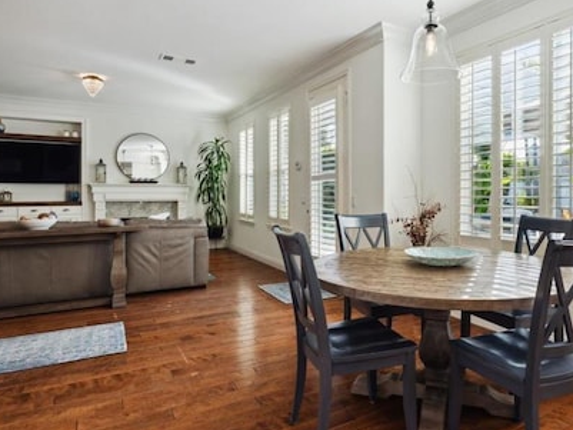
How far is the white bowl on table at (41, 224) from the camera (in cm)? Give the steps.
Opposite edges: (20, 223), (58, 221)
Real span ≈ 34.4 cm
Span in pixels = sqrt((58 - 20)^2 + (223 - 221)^2) = 38 px
Focal length ≈ 410 px
Distance = focal length * real span / span in pixels = 410 * 34.4 / 38 = 371.2 cm
